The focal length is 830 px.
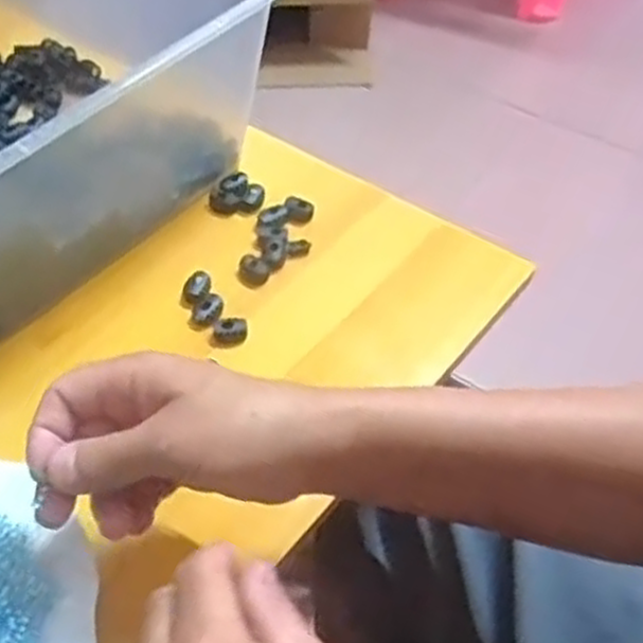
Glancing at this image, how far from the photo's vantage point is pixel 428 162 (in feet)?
5.471

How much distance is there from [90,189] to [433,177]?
119.3cm

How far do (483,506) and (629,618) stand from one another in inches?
6.93

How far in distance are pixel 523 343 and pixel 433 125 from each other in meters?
0.467

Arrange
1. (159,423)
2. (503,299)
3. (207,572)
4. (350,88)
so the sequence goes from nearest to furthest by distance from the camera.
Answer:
(207,572) → (159,423) → (503,299) → (350,88)

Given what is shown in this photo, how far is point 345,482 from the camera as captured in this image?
375mm

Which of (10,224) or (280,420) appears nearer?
(280,420)

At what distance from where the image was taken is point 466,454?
0.368 m

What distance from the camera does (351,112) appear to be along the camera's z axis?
64.62 inches

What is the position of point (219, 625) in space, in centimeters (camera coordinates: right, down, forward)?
(-3.7, 11.0, 29.3)

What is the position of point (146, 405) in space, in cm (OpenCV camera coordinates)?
(-7.8, 3.7, 36.3)

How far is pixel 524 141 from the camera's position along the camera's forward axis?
5.148ft

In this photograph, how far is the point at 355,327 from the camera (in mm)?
566

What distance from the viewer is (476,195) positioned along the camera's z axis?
1.668 metres

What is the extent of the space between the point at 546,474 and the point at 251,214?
31.7 centimetres

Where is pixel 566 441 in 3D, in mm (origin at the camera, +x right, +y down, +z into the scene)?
(104, 52, 368)

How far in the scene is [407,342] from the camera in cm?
57.0

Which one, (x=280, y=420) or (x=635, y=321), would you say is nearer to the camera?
(x=280, y=420)

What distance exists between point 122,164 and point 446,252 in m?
0.236

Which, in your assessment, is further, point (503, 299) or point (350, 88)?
point (350, 88)

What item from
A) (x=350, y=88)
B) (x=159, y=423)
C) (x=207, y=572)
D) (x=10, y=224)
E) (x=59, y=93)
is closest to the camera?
(x=207, y=572)

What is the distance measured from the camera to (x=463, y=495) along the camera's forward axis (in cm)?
37.8

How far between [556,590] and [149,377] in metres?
0.304
